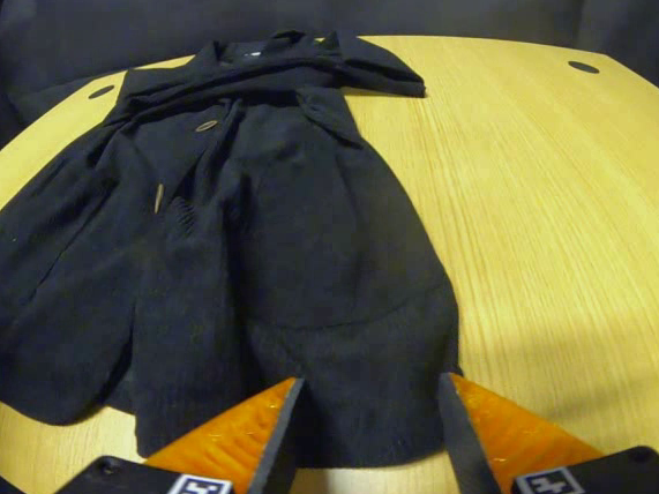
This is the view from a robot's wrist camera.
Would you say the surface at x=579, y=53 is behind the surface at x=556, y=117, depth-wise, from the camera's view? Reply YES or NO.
YES
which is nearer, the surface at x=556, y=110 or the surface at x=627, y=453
the surface at x=627, y=453
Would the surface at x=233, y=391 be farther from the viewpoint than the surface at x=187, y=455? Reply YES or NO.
YES
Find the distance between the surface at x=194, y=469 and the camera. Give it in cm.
about 8.1 cm
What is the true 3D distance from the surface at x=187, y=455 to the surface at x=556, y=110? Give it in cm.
about 43.8 cm
